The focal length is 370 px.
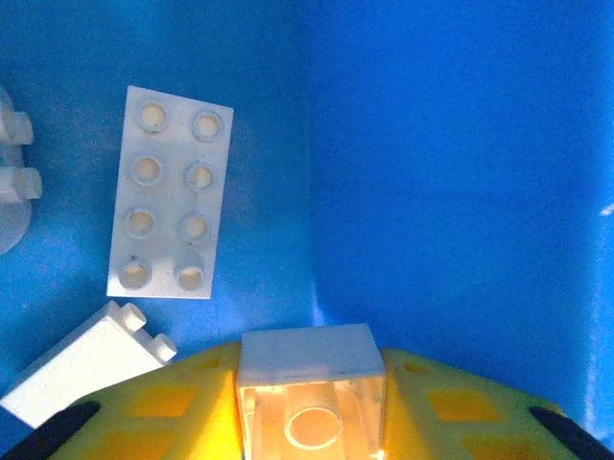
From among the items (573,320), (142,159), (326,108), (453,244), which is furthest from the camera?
(326,108)

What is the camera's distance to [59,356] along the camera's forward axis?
0.114 meters

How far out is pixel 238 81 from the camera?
0.137 m

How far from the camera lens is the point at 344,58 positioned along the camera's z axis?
120mm

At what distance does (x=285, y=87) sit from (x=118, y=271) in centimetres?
8.9

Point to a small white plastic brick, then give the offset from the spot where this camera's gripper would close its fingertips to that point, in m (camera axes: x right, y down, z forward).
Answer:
(307,354), offset (-0.001, -0.007, -0.011)

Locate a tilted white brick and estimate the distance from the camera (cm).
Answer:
(82, 369), 11.6 cm

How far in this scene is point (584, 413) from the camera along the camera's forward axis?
0.061 m

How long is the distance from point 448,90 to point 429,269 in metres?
0.042

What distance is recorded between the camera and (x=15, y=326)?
0.122m

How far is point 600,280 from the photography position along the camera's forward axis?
58mm

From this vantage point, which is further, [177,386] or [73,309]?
[73,309]

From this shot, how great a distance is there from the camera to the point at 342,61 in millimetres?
122

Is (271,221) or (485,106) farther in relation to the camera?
(271,221)

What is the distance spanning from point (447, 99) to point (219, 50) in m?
0.088

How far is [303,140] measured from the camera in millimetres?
149

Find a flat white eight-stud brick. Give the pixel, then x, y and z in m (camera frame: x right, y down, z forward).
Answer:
(171, 193), at (-0.042, -0.011, 0.115)

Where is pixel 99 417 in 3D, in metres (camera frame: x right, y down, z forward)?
(-0.033, 0.030, 0.059)

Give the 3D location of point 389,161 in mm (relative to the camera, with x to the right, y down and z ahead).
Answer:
(23, -19, 104)

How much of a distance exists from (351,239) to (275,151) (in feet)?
0.154
